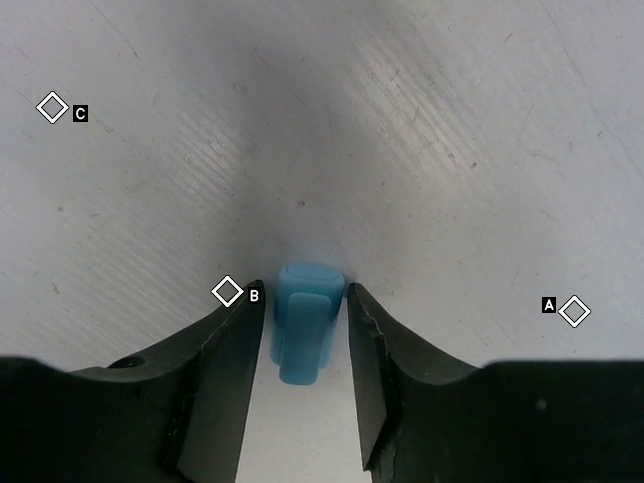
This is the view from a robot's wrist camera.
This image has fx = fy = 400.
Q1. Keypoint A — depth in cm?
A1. Roughly 15.6 cm.

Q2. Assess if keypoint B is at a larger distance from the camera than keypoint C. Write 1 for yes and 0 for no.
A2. 1

